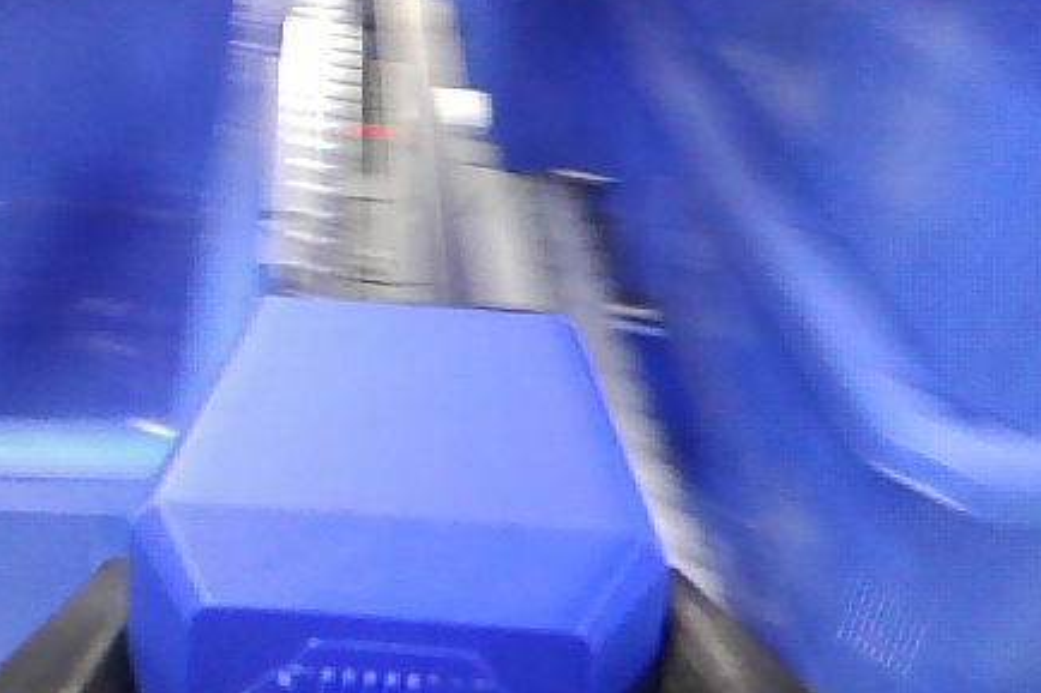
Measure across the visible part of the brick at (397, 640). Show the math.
True span ≈ 4.5 cm
Edge pixels: (131, 626), (660, 654)
Span in pixels = √((660 − 131)² + (654 − 626)²) = 530 px
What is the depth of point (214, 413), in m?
0.12
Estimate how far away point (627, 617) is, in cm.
9.6
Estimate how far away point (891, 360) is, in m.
0.40
